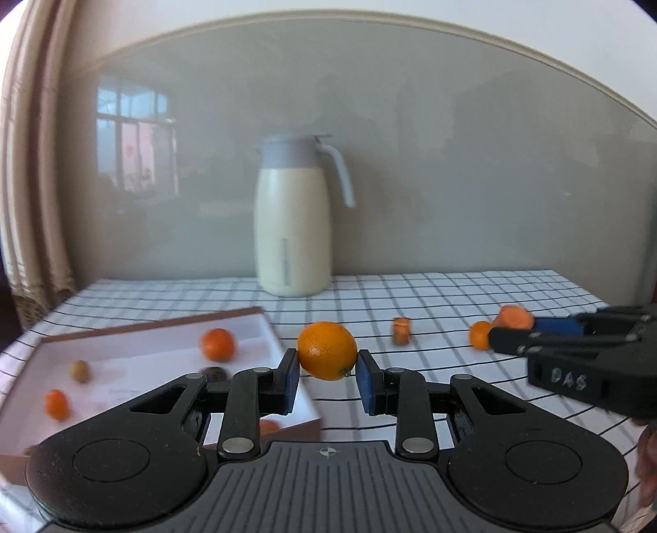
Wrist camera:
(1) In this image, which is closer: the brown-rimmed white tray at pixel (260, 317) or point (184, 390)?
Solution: Point (184, 390) sits closer.
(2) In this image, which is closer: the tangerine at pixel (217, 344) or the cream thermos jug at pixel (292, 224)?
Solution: The tangerine sits closer.
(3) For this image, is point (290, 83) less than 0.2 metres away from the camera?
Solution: Nope
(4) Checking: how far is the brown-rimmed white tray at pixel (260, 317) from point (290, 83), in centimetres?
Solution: 44.7 centimetres or so.
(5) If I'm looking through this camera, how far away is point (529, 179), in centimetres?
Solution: Depth: 57.7 centimetres.
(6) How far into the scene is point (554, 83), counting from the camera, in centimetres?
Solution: Looks like 48.6 centimetres.
